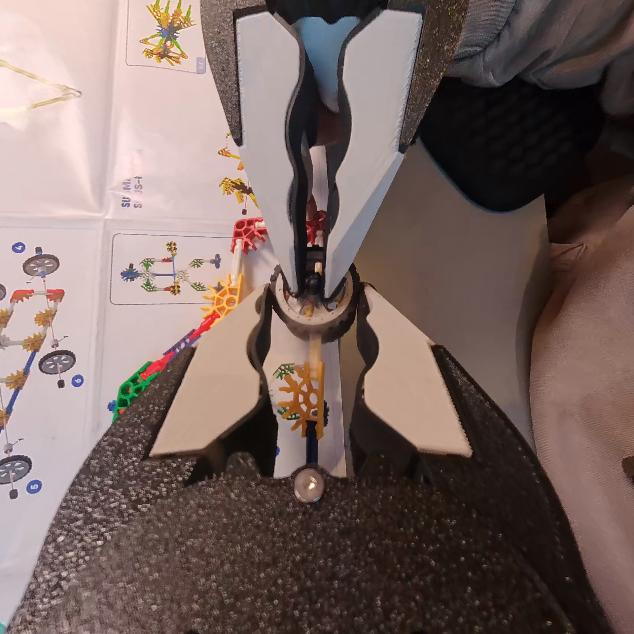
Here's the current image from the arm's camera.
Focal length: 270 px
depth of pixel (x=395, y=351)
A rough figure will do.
0.09 m
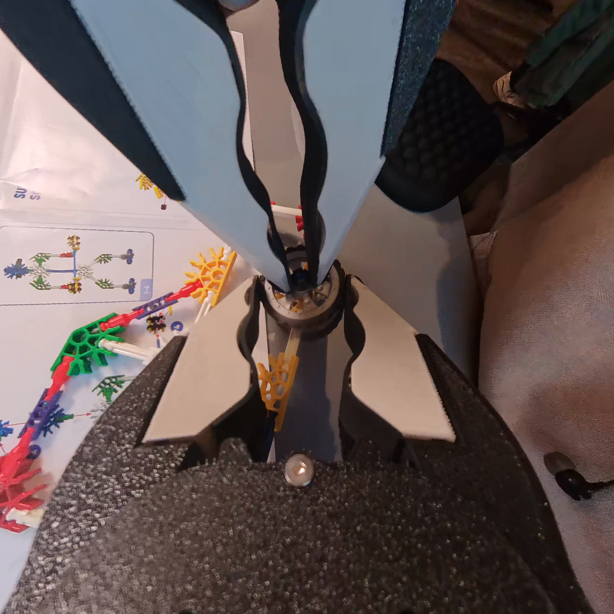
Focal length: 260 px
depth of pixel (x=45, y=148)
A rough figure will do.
0.16 m
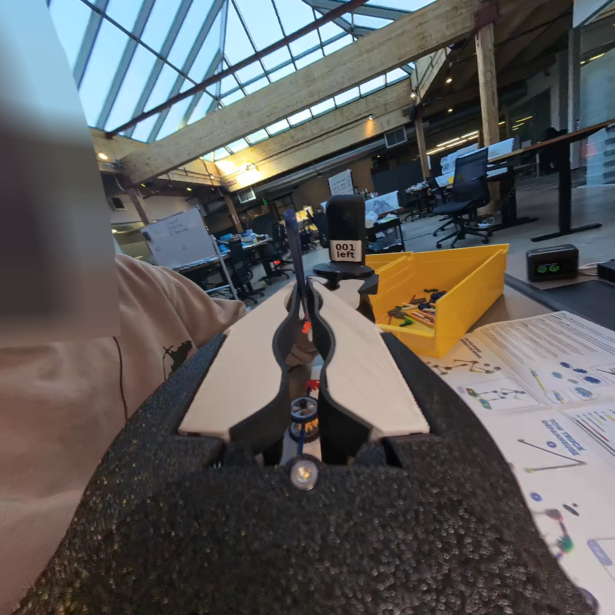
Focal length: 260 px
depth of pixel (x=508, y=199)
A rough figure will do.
3.47 m
